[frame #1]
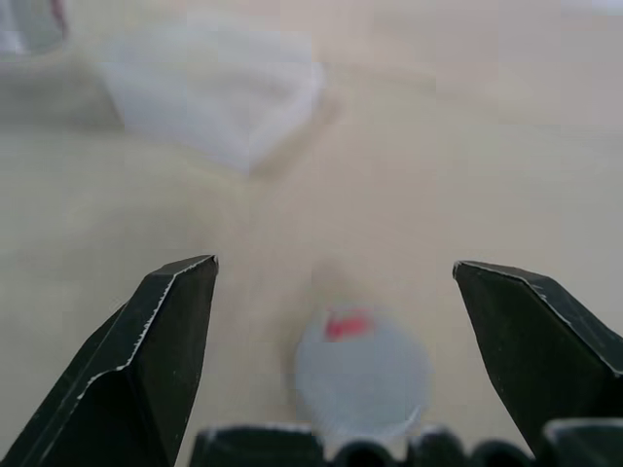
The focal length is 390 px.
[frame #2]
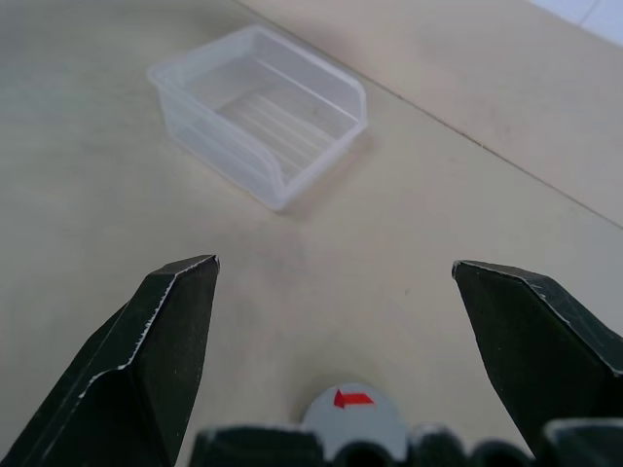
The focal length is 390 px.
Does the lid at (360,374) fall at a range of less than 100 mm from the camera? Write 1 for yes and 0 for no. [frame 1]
0
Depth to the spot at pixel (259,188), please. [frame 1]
223 mm
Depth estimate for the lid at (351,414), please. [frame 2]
173 mm
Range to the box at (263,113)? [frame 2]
284 mm
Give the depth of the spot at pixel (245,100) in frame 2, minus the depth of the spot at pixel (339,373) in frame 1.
146 mm
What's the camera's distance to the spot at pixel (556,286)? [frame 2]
72 mm
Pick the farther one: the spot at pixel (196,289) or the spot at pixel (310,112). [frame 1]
the spot at pixel (310,112)
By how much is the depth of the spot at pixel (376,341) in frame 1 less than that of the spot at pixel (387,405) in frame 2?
24 mm
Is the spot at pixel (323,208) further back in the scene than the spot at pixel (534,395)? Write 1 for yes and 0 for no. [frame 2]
1
